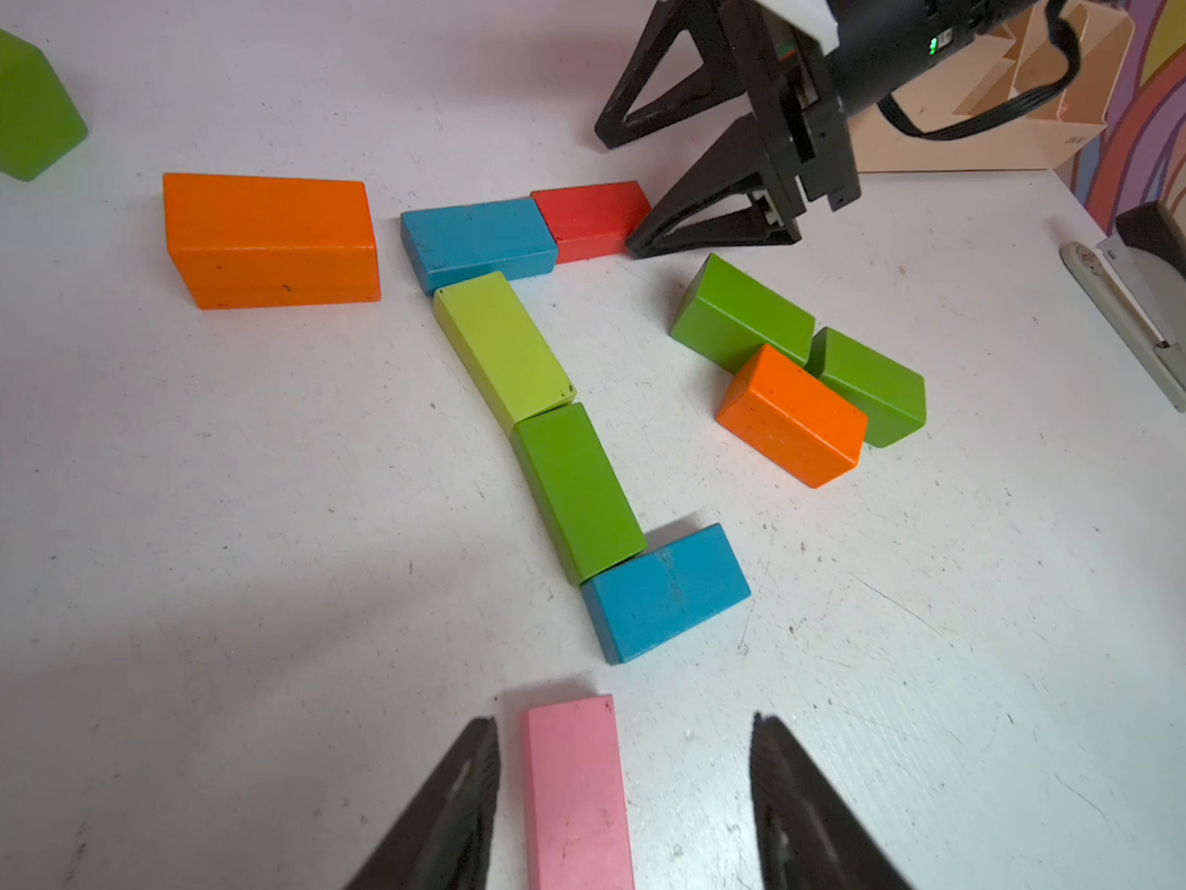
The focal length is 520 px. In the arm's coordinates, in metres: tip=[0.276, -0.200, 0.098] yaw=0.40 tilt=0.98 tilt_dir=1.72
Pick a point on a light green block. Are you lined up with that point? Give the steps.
Light green block: pixel (504, 347)
Spot straight below the gripper: (536, 741)
Gap right in the image: about -0.023 m
Gap up in the image: about 0.128 m
Image right, in the arm's axes = (cos(yaw), sin(yaw)) = (cos(0.40), sin(0.40)) = (0.921, 0.389)
Image up, in the arm's axes = (-sin(yaw), cos(yaw)) = (-0.389, 0.921)
Move = gap right * image right + gap up * image up = -0.023 * (0.921, 0.389) + 0.128 * (-0.389, 0.921) = (-0.071, 0.109) m
New position = tip + move = (0.276, -0.200) + (-0.071, 0.109) = (0.205, -0.091) m
Distance to move = sqrt((-0.071)^2 + 0.109^2) = 0.130 m
Lined up (within 0.02 m)? 0.130 >= 0.02, so no
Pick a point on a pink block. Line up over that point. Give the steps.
Pink block: pixel (574, 807)
Spot straight below the gripper: (536, 741)
Gap right in the image: about 0.013 m
Gap up in the image: about -0.016 m
Image right, in the arm's axes = (cos(yaw), sin(yaw)) = (cos(0.40), sin(0.40)) = (0.921, 0.389)
Image up, in the arm's axes = (-sin(yaw), cos(yaw)) = (-0.389, 0.921)
Move = gap right * image right + gap up * image up = 0.013 * (0.921, 0.389) + (-0.016) * (-0.389, 0.921) = (0.018, -0.010) m
New position = tip + move = (0.276, -0.200) + (0.018, -0.010) = (0.294, -0.210) m
Distance to move = sqrt(0.018^2 + (-0.010)^2) = 0.021 m
Lined up to begin with (within 0.02 m)? 0.021 >= 0.02, so no
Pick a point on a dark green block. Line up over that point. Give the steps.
Dark green block: pixel (578, 488)
Spot straight below the gripper: (536, 741)
Gap right in the image: about 0.010 m
Gap up in the image: about 0.077 m
Image right, in the arm's axes = (cos(yaw), sin(yaw)) = (cos(0.40), sin(0.40)) = (0.921, 0.389)
Image up, in the arm's axes = (-sin(yaw), cos(yaw)) = (-0.389, 0.921)
Move = gap right * image right + gap up * image up = 0.010 * (0.921, 0.389) + 0.077 * (-0.389, 0.921) = (-0.021, 0.075) m
New position = tip + move = (0.276, -0.200) + (-0.021, 0.075) = (0.255, -0.125) m
Distance to move = sqrt((-0.021)^2 + 0.075^2) = 0.078 m
Lined up to begin with (within 0.02 m)? 0.078 >= 0.02, so no
